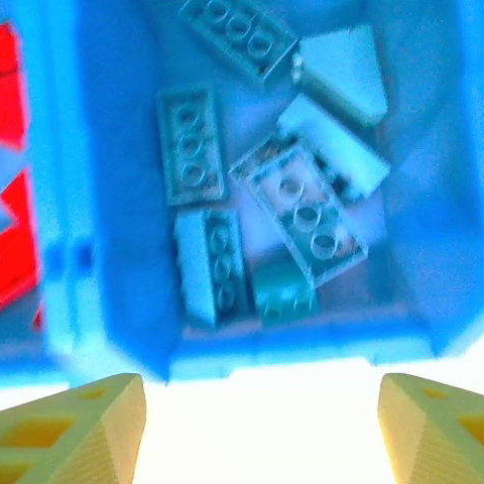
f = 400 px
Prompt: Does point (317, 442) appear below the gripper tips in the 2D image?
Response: yes

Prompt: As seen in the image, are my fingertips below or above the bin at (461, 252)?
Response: below

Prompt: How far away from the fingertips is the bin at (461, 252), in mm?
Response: 97 mm

